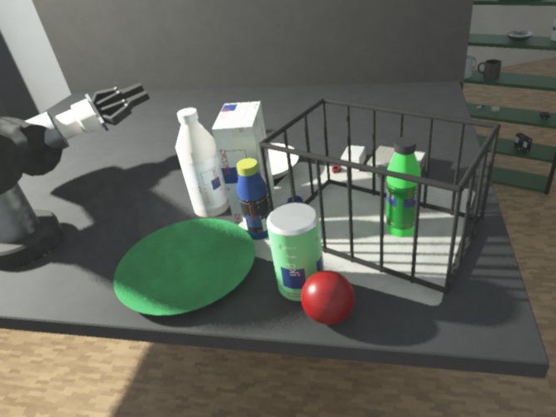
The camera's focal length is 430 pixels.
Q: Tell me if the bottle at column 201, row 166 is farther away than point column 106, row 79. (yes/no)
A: no
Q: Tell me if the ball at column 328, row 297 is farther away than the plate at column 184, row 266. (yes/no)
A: no
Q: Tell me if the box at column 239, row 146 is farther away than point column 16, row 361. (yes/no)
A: no
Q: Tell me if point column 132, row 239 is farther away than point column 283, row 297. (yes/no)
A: yes
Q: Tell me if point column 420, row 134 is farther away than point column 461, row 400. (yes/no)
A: no
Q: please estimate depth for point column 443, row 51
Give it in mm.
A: 1121 mm
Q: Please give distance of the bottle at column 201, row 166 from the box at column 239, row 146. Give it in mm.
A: 90 mm
